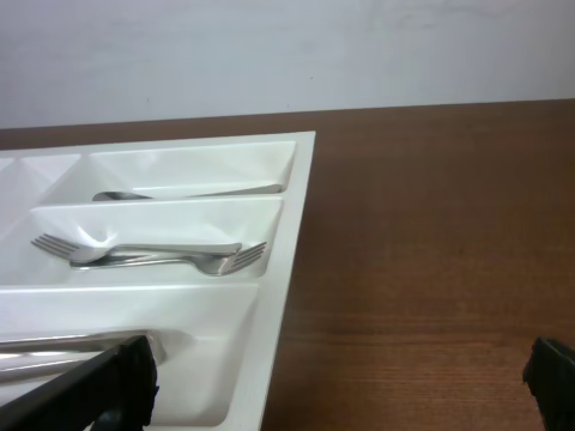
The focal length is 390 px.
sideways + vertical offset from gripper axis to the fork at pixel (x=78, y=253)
25.3 cm to the left; 11.7 cm down
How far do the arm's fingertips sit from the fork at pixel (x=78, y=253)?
37.3 cm
